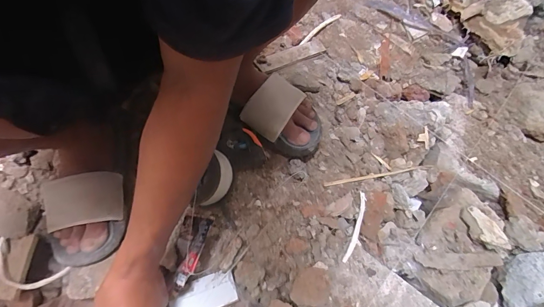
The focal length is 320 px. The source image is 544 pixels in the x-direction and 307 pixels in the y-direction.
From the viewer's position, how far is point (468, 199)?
1.810ft

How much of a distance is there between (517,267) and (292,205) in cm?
41.2

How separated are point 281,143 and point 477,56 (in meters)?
0.535

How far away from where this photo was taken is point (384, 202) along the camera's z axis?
54.1 cm

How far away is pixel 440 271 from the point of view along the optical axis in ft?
1.594

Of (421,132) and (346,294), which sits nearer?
(346,294)

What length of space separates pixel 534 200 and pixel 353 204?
35.9cm

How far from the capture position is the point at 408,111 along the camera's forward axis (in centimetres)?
61.7

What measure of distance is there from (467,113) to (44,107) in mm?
685

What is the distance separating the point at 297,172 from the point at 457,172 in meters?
0.299

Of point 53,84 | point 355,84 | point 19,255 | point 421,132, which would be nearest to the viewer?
point 53,84

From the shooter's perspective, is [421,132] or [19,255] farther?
[421,132]

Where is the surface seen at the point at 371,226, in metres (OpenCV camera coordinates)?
(0.157, 0.115, 0.506)

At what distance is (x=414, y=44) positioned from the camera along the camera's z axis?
752mm

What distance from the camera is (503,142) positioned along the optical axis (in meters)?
0.606

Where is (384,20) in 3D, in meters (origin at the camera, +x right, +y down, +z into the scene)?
(0.271, -0.318, 0.777)

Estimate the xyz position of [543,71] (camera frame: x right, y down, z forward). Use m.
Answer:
(0.617, -0.187, 0.724)

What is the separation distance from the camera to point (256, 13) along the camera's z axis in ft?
0.828

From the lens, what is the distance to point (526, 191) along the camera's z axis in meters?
0.589

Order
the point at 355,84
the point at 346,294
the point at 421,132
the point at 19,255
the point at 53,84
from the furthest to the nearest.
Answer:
the point at 355,84
the point at 421,132
the point at 19,255
the point at 346,294
the point at 53,84

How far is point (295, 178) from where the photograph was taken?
55.7 centimetres

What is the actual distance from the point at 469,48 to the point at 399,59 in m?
0.161

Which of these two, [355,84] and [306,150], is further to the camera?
[355,84]
